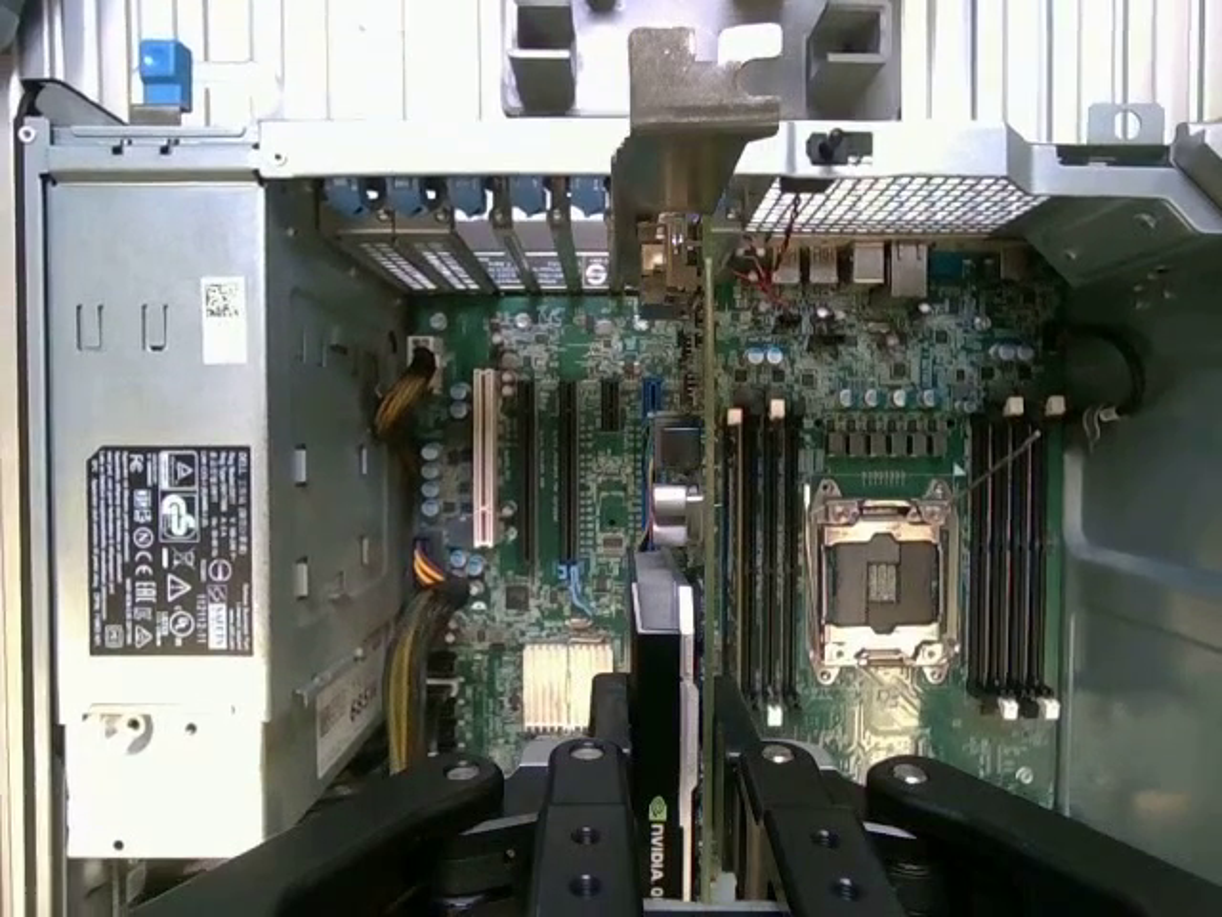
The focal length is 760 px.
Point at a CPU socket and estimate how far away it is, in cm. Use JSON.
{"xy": [881, 554], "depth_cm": 37.2}
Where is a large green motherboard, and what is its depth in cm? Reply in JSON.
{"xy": [884, 377], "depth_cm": 37.2}
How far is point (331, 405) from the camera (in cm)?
28.2
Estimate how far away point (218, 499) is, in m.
0.229
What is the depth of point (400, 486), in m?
0.360
